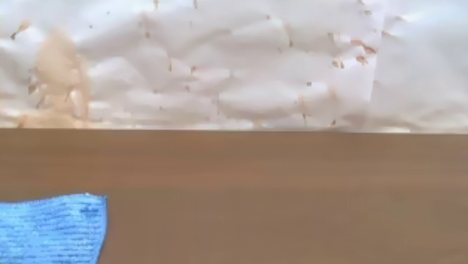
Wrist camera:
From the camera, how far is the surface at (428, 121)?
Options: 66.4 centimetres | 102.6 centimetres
66.4 centimetres

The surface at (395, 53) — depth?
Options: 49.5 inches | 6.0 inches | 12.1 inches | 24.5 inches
24.5 inches

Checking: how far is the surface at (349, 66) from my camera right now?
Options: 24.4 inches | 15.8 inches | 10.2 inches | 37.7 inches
24.4 inches

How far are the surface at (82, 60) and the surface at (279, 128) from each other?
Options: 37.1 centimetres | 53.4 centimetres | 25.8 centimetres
25.8 centimetres

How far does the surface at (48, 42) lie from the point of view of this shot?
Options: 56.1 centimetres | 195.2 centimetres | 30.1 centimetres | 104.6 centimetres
56.1 centimetres

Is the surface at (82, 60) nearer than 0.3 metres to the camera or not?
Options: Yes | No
No

